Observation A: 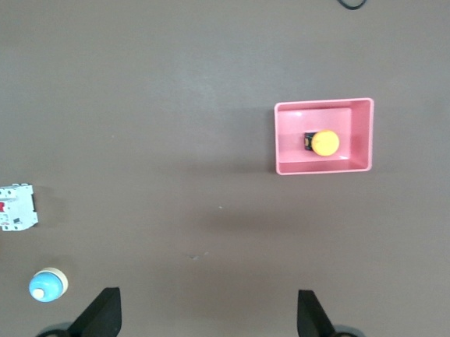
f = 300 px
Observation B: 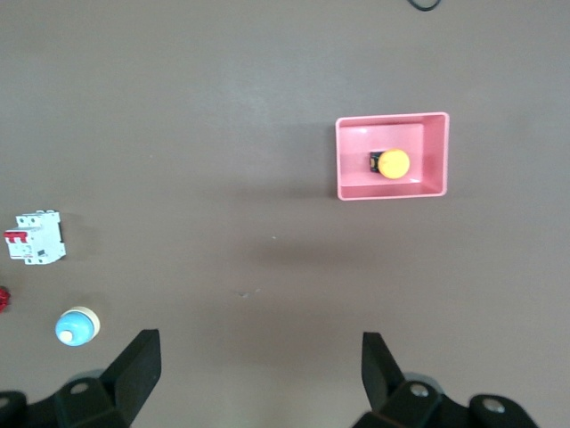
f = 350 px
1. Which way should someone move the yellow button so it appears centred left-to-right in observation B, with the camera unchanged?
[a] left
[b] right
a
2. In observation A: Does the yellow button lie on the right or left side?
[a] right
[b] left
a
